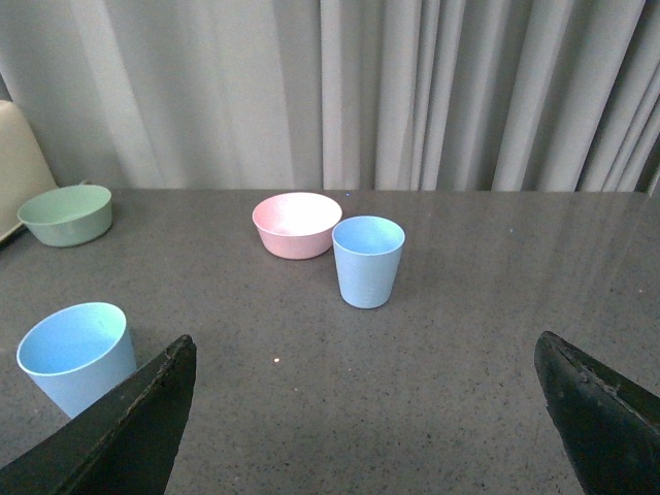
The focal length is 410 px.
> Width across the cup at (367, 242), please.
Probably around 6.6 cm.
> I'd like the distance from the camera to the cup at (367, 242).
Roughly 47.9 cm from the viewpoint.
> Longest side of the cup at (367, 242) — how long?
It's 10.5 cm long.
